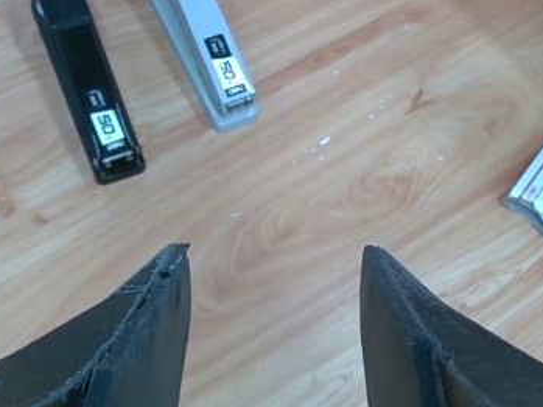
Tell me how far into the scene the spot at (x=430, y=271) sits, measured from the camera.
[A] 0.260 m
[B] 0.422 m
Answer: B
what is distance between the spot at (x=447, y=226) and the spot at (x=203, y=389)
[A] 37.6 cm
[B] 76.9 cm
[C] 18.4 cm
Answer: C
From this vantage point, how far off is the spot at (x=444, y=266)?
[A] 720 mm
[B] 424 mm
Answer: B
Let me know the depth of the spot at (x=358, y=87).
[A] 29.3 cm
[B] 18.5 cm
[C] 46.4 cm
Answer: C
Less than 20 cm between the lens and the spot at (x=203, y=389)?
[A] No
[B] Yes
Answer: A
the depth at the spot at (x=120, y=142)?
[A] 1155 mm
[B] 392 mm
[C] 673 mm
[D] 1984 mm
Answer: B
